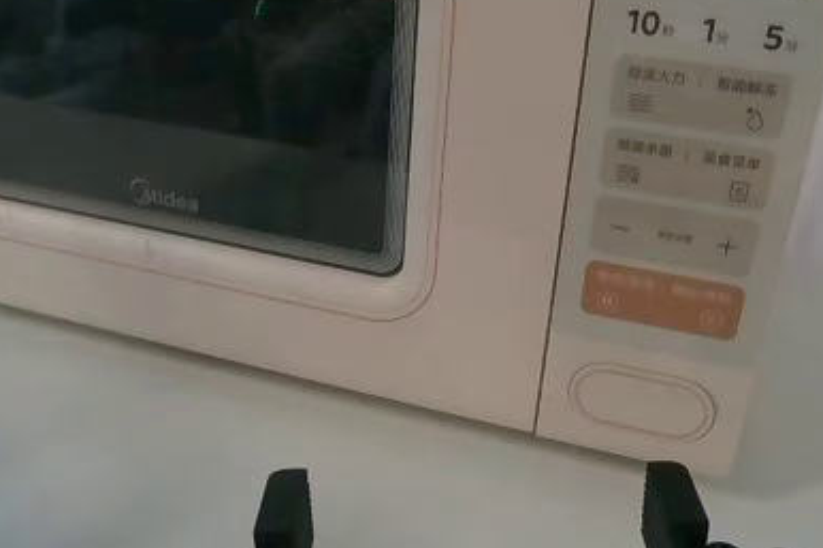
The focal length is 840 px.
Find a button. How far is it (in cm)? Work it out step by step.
Pixel: (655, 404)
Edge pixels: (571, 390), (712, 414)
Span in the image = sqrt((712 - 571)^2 + (414 - 390)^2) = 143 px
Actual span: about 5.5 cm
Distance = focal length * actual span / span in the image = 840 * 5.5 / 143 = 32.3 cm
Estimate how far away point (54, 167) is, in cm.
38.6
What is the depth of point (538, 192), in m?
0.316
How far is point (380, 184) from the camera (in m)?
0.341
